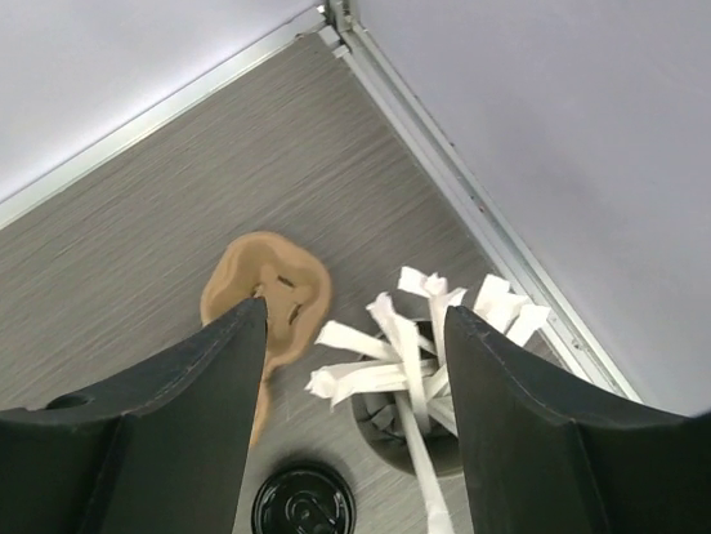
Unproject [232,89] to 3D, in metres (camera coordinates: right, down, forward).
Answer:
(-0.133, -0.191, 0.541)

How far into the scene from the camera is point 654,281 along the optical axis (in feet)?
1.20

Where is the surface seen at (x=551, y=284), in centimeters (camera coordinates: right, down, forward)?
(20.9, 1.8, 53.3)

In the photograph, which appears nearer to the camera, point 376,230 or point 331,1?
point 376,230

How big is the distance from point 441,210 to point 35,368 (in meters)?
0.43

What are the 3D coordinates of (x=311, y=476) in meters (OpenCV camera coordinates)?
(-0.039, 0.182, 0.441)

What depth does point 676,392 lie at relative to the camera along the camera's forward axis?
1.439ft

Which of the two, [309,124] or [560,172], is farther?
[309,124]

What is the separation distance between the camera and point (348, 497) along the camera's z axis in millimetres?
438

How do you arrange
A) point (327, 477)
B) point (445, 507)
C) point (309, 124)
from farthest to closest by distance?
point (309, 124) > point (327, 477) > point (445, 507)

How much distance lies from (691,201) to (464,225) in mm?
240

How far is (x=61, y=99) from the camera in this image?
1.556ft

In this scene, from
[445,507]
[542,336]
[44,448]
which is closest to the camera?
[44,448]

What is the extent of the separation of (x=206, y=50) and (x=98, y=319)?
29.8cm

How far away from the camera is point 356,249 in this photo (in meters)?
0.50

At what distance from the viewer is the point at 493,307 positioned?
0.28 m

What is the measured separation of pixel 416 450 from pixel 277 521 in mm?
189

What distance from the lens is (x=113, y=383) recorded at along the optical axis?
0.09 meters

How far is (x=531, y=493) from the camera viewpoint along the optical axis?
7.5 cm

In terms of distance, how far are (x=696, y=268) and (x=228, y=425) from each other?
319 millimetres

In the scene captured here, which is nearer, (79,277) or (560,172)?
(560,172)

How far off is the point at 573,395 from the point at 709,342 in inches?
13.58

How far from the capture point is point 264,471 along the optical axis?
47.3 centimetres
